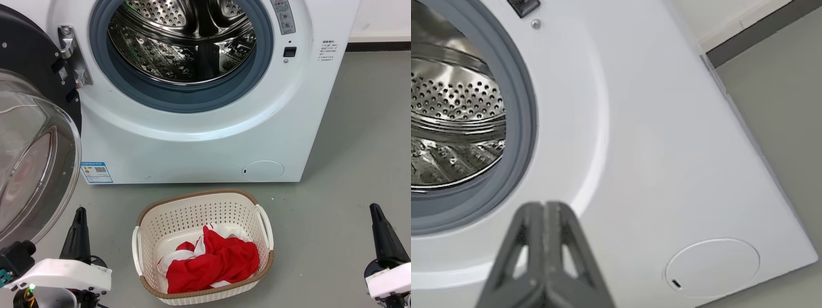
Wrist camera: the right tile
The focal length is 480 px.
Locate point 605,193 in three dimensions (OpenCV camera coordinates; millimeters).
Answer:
(-14, 43, 530)

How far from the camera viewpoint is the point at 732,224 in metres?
0.574

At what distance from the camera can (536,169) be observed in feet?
1.736

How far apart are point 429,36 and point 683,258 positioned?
56.6 centimetres

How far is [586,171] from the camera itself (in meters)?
0.531

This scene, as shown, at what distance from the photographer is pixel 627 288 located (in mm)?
630

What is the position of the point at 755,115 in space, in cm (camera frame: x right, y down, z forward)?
(24.7, -6.8, 93.6)

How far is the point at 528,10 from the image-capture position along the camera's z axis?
42.5 cm

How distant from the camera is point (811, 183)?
29.92 inches

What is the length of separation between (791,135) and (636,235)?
0.407 meters

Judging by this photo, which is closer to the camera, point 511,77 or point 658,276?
point 511,77

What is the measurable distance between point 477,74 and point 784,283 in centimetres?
59.7

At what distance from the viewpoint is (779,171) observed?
806 mm

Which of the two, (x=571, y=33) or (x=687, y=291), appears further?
(x=687, y=291)

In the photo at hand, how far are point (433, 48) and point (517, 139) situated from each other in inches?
16.70

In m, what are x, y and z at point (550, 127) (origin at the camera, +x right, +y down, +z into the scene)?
(-0.070, -0.028, 0.500)

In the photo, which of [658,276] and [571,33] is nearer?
[571,33]

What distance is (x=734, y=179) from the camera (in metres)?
0.536

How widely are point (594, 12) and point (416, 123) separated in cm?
59.5

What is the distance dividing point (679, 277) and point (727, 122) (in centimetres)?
23.3

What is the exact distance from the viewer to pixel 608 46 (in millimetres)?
433
